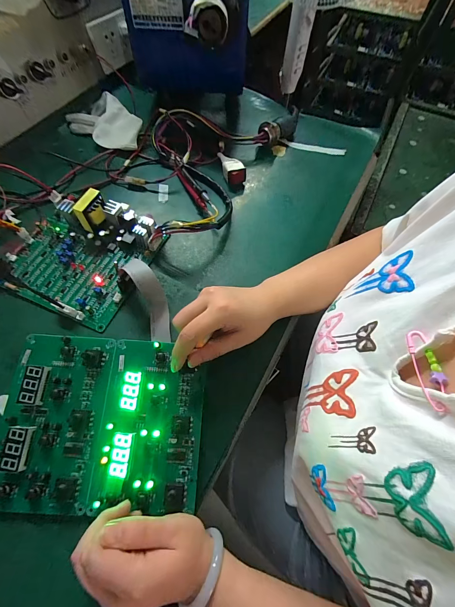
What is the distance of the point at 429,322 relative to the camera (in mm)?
206

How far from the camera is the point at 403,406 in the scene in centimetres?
19.5

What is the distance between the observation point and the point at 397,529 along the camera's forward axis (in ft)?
0.551

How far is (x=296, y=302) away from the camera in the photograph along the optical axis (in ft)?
1.111

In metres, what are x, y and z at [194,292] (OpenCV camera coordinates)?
(-0.045, -0.015, 0.388)

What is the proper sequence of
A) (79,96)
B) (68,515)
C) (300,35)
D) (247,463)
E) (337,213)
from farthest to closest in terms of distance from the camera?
(300,35)
(79,96)
(337,213)
(247,463)
(68,515)

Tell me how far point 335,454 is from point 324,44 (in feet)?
4.445

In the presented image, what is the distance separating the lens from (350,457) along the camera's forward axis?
201mm

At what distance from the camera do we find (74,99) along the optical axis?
0.524 m

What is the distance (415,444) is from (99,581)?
0.231m

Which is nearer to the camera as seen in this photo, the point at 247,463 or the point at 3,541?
the point at 3,541

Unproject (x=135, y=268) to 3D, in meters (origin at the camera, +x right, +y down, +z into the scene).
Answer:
(-0.110, -0.042, 0.336)

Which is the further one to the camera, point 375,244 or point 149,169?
point 149,169

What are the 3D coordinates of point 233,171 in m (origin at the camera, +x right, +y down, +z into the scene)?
(0.010, -0.213, 0.460)

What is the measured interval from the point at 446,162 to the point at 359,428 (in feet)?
2.401

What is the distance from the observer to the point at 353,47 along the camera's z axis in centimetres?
104.9

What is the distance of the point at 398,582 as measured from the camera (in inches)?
6.63

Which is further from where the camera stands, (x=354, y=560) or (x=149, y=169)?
(x=149, y=169)

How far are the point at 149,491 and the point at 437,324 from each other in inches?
11.25

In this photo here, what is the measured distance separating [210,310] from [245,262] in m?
0.164

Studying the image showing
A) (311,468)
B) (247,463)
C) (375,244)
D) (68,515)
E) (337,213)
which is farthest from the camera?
(337,213)

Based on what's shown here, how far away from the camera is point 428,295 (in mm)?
216

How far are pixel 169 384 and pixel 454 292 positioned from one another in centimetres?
26.4
